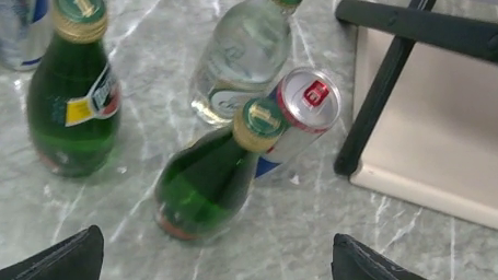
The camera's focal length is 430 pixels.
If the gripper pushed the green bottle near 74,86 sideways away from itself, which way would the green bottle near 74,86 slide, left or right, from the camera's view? left
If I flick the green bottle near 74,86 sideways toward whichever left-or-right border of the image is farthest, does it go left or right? right
